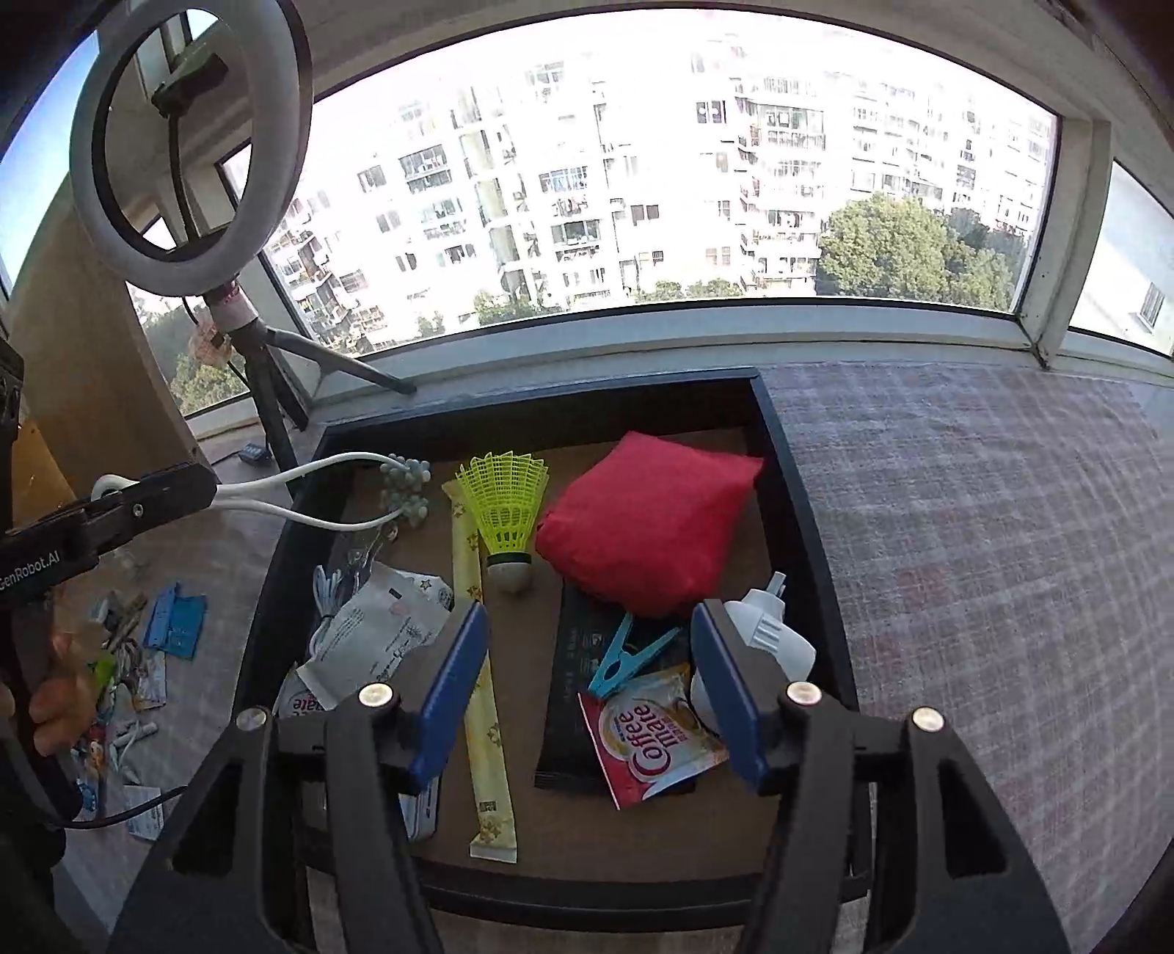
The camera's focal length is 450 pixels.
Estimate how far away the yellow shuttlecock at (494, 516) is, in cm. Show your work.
True size ≈ 7.1 cm
Edge pixels: (486, 571), (505, 452)
Size in the image = √((505 - 486)² + (571 - 452)²) = 121 px
Depth = focal length · true size / size in the image = 450 · 7.1 / 121 = 26.4 cm
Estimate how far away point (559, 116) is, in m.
0.262
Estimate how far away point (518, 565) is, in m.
0.257
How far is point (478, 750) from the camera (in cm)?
20.6
